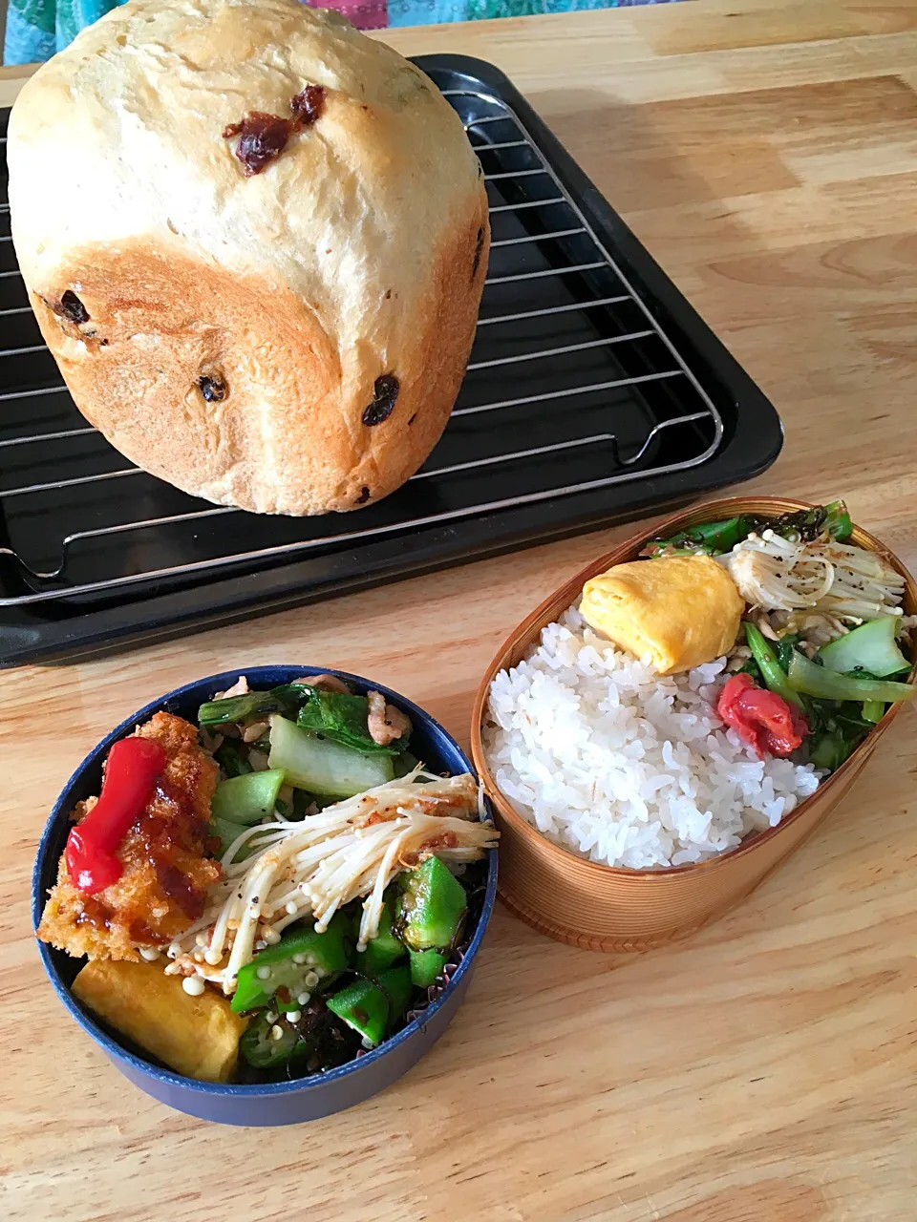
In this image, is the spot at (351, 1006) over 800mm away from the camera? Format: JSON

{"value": false}

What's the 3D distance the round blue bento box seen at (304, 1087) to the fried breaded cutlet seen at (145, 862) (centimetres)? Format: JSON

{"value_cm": 8.0}

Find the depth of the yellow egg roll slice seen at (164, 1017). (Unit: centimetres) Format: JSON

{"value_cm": 46.2}

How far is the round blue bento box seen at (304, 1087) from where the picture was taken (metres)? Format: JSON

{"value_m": 0.444}

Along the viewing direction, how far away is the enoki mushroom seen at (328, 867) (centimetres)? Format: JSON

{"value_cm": 48.4}

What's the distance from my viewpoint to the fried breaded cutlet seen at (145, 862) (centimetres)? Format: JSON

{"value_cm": 46.4}

